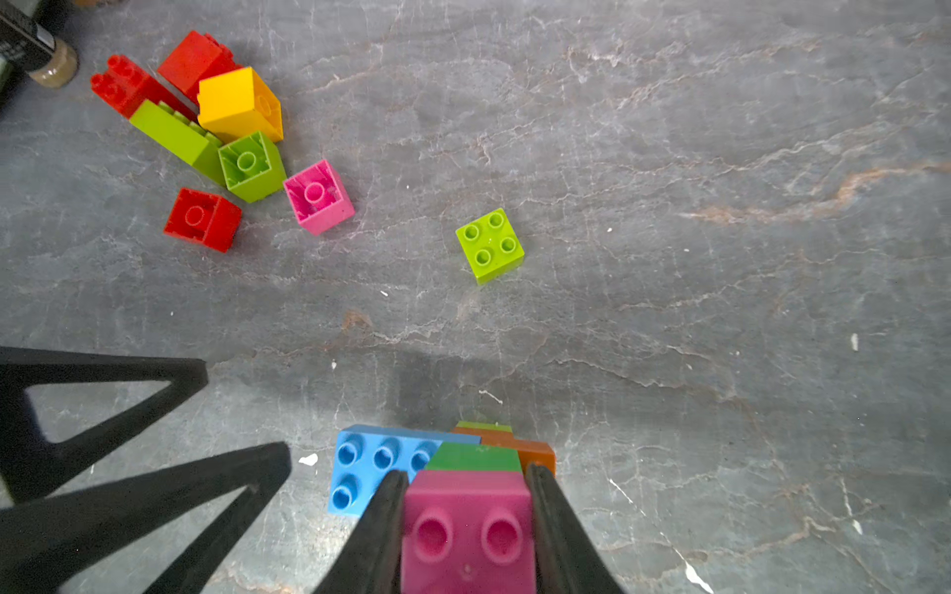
**Question:** Reading the image from its top edge downward, does the blue brick at [374, 450] come after the pink brick at [322, 205]?
A. yes B. no
**Answer:** A

**Question:** If a sheet were pulled sideways across the picture so it covered the green brick at [493, 250] before the pink brick at [322, 205], which side would it come from, right or left?
A. left B. right
**Answer:** B

**Question:** If someone viewed this photo upside down, would the green brick at [493, 250] look lower than the blue brick at [374, 450] to them?
A. no B. yes
**Answer:** B

**Question:** Shifting my gaze from the pink brick at [322, 205] to the green brick at [493, 250] in this shot, do my eyes move right or left?
A. left B. right
**Answer:** B

**Question:** Switching sharp focus from the blue brick at [374, 450] to the pink brick at [322, 205], should the focus distance move nearer or farther?
A. farther B. nearer
**Answer:** A

**Question:** Would the pink brick at [322, 205] need a longer hook than the blue brick at [374, 450] to pull it in to the camera?
A. yes B. no
**Answer:** A

